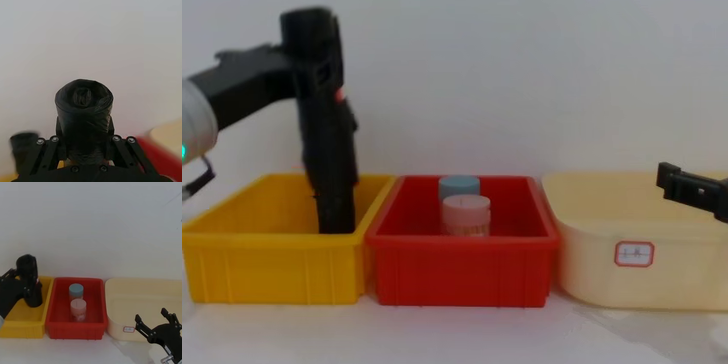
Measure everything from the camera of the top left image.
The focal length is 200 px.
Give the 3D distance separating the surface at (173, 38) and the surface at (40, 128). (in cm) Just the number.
35.7
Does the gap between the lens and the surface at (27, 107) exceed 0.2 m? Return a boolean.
True
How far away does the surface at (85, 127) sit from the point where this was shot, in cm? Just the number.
14.5
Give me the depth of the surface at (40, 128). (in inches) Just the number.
14.3
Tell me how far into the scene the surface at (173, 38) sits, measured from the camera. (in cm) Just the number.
47.4
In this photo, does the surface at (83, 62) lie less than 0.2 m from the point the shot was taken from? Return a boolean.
False
